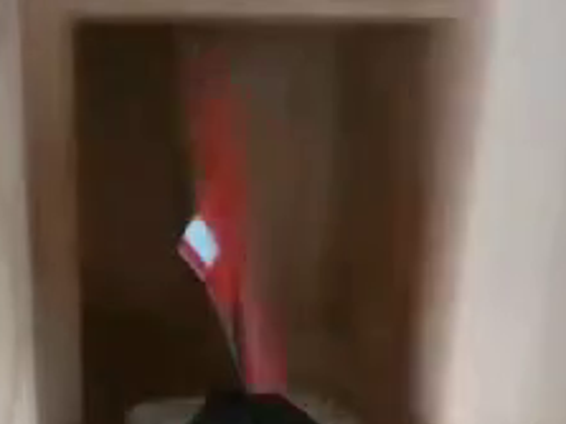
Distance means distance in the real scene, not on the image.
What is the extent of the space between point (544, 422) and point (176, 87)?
13.3 cm

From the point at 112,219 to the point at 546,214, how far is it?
108mm

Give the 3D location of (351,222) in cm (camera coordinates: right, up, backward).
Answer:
(1.4, -0.3, -18.4)

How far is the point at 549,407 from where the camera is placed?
0.225 m

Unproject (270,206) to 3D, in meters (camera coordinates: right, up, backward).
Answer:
(-0.003, 0.001, -0.185)

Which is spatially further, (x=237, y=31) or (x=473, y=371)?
(x=473, y=371)

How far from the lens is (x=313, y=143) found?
0.184 metres

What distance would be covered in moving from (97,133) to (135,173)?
0.012 m

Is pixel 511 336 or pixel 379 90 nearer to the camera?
pixel 379 90

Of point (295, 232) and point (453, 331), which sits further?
point (453, 331)

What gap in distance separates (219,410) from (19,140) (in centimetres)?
9.7

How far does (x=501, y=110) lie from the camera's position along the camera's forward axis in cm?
20.5

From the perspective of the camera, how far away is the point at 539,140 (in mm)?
209

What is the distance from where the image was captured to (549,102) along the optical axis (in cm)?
20.8

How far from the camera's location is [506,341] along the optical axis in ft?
0.714

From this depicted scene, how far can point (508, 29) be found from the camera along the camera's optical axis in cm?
20.2

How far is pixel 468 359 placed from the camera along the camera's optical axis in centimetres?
21.6

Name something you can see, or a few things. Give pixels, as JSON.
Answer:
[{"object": "red sachet", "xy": [219, 250]}]
